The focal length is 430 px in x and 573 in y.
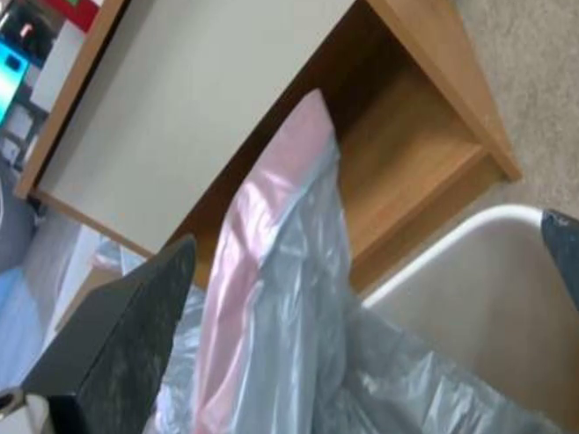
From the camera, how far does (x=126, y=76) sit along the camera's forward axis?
426mm

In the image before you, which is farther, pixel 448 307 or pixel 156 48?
pixel 156 48

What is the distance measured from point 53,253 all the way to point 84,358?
13.117ft

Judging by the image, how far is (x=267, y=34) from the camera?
404 millimetres

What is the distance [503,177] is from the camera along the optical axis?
20.31 inches

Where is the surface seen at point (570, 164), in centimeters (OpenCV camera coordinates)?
(32.3, -4.5, 45.5)

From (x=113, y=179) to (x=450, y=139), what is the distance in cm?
40.5

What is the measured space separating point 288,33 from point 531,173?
1.055ft

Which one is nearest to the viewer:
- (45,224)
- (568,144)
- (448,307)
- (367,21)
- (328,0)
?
(448,307)

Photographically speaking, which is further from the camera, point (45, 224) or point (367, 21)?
point (45, 224)

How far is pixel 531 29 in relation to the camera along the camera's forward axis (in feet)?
1.859

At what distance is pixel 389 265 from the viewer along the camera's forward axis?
0.629 metres

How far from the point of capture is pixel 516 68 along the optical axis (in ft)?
1.847

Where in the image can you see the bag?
(283,331)

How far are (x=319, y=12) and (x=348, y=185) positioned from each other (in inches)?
11.75

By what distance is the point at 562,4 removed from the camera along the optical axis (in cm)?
54.2

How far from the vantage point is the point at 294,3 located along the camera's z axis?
1.268 feet

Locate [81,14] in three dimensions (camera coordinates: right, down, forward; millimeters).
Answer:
(-422, -312, 911)
